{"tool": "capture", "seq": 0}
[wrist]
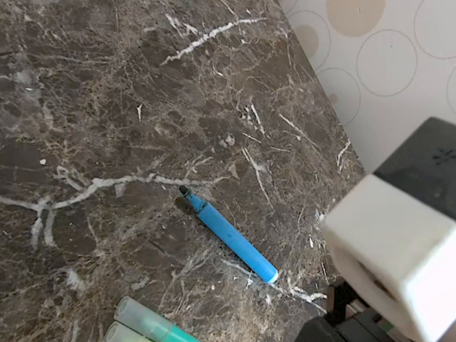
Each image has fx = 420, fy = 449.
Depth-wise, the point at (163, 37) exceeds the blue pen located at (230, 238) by 7 cm.
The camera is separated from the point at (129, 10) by 42 cm.
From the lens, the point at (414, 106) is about 69 cm away.
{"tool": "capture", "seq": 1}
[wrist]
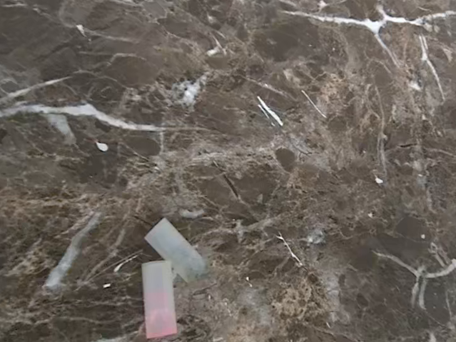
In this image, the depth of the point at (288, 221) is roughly 28 cm.
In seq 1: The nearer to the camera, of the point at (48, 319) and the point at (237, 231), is the point at (48, 319).
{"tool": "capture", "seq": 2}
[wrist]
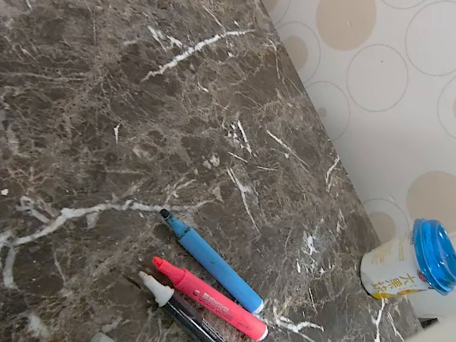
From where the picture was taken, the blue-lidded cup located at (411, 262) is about 50 cm away.
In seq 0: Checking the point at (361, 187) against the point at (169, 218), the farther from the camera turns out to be the point at (169, 218).
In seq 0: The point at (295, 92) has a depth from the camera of 61 cm.
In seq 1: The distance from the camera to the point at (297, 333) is 26 cm.
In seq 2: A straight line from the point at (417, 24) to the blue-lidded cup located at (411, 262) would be 36 cm long.
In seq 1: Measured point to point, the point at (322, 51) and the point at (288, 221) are 15 cm apart.
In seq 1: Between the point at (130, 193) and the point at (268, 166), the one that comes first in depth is the point at (130, 193).
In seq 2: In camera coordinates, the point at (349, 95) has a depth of 72 cm.
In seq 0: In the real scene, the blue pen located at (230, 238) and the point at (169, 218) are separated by 6 cm, point to point.
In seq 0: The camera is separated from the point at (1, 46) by 31 cm.
